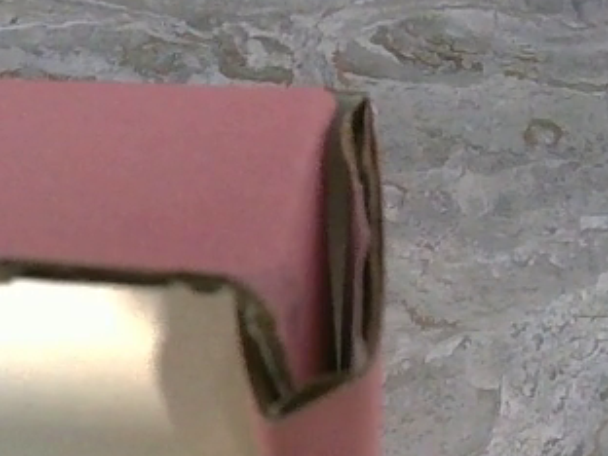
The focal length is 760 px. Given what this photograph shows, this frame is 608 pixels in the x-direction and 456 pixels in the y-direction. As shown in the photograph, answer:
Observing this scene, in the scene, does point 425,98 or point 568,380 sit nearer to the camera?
point 568,380

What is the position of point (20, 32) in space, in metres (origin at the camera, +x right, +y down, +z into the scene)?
(-0.095, -0.065, 0.264)

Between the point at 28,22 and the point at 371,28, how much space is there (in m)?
0.118

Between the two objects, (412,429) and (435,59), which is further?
(435,59)

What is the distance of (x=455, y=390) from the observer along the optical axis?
0.242m

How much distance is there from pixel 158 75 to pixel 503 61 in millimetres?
123

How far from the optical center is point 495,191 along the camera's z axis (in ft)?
0.868

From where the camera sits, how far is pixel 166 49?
0.879ft

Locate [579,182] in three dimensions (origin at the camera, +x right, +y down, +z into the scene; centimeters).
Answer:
(9.8, -1.6, 26.9)

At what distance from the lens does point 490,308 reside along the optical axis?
9.89 inches

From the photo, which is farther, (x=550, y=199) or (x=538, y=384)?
(x=550, y=199)

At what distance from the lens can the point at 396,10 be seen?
11.10 inches

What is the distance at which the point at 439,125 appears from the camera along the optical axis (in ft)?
0.886

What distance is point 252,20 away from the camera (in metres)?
0.275

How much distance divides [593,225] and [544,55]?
0.217ft

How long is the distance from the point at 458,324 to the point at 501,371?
0.021 meters

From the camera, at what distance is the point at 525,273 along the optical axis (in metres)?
0.256

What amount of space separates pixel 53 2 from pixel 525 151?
17.0cm

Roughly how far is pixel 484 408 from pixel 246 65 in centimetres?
14.1

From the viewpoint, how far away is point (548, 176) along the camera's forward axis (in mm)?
268

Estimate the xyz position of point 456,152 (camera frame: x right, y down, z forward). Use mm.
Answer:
(53, -26, 267)
